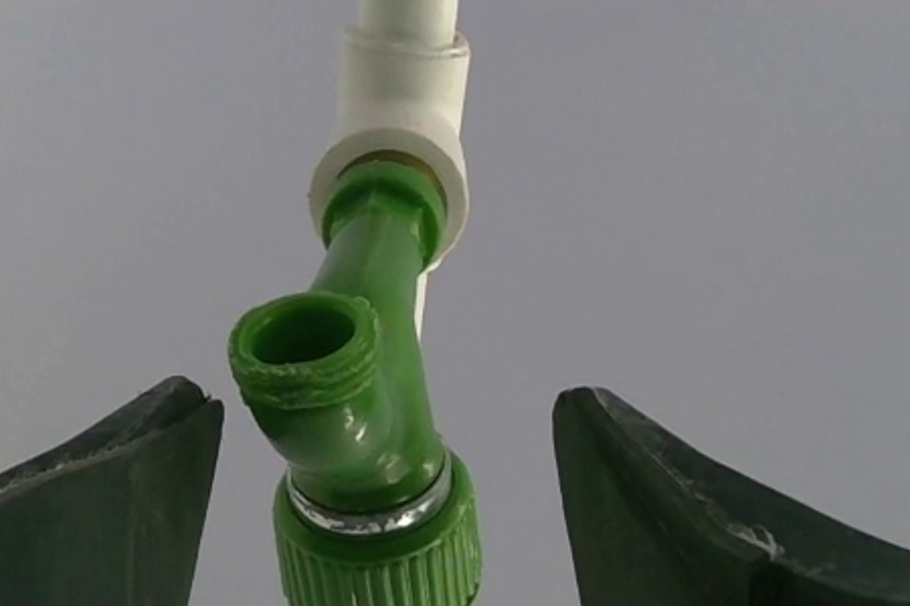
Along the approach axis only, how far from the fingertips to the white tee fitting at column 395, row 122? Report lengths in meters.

0.078

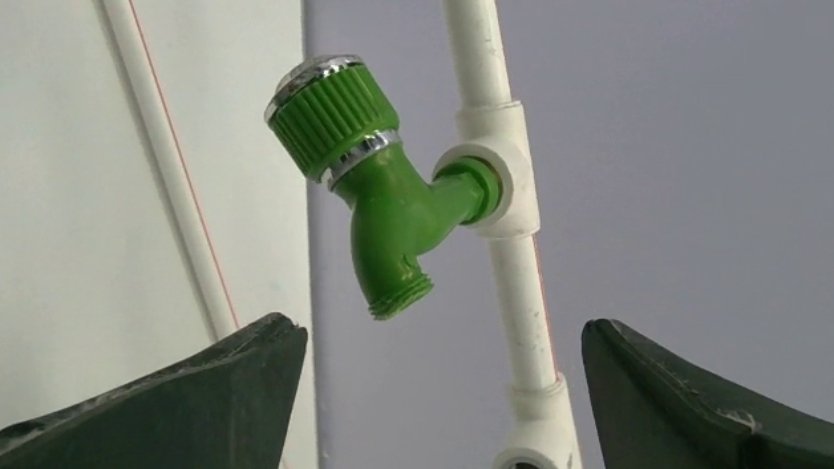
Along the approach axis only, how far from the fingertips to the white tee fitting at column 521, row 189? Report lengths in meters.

0.099

